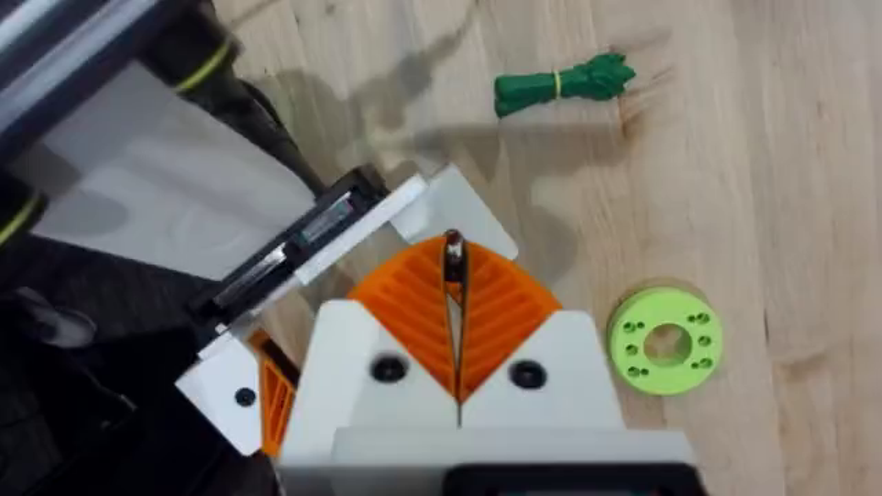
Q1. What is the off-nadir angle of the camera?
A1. 13 deg

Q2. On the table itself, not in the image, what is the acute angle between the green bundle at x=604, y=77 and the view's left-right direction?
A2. 9 deg

